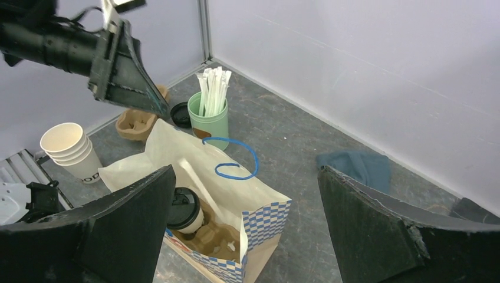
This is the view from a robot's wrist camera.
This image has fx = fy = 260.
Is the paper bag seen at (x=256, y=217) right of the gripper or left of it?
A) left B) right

B) right

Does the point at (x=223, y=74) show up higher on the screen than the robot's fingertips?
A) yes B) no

A) yes

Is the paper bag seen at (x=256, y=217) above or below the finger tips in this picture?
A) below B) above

A) below

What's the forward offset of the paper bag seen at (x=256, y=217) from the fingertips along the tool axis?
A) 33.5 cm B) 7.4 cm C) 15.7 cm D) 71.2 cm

B) 7.4 cm

